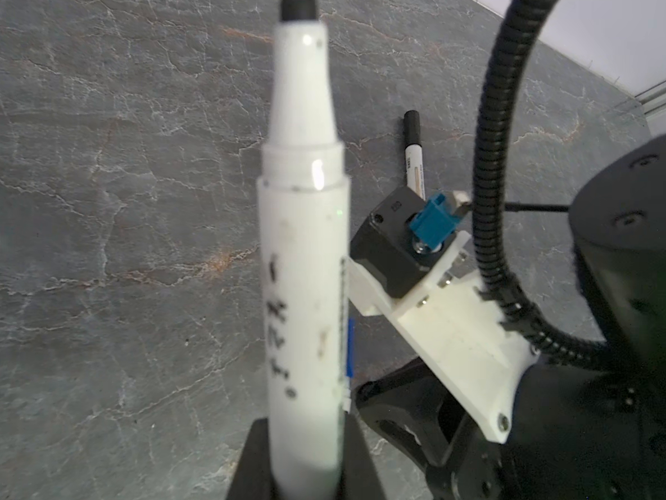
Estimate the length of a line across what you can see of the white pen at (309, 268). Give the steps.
Actual span ≈ 1.3 cm
Endpoints: (261, 268), (345, 268)
Apparent span = 345 - 261 = 84 px
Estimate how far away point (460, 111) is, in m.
0.39
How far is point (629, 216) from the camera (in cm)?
9.1
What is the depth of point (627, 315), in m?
0.09
